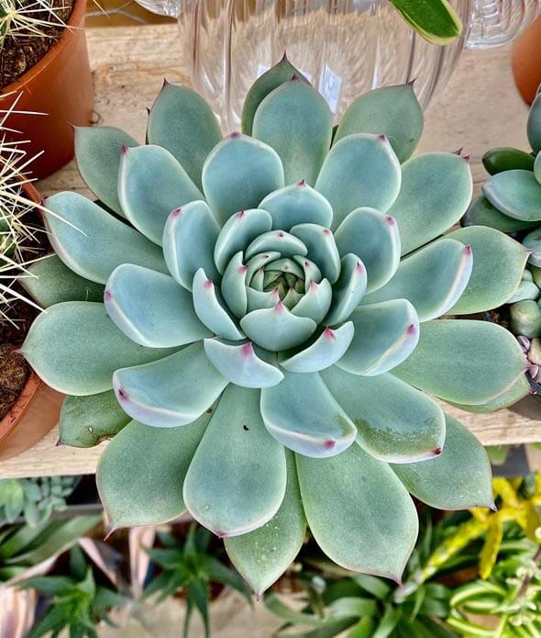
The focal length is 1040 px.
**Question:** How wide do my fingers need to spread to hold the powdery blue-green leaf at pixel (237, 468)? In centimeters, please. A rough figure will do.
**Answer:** Roughly 4 cm.

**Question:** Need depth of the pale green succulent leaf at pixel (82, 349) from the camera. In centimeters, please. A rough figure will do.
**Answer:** Close to 39 cm.

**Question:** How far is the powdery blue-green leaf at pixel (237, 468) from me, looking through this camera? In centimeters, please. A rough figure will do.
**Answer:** Depth: 38 cm.

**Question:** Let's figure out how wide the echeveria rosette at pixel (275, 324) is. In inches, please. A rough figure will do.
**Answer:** I'd put it at 8 in.

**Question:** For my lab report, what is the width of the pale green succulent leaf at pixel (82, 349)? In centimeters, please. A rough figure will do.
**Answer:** About 4 cm across.

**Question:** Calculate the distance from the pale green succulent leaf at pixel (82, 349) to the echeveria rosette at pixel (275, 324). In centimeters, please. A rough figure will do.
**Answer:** Straight line: 8 cm.

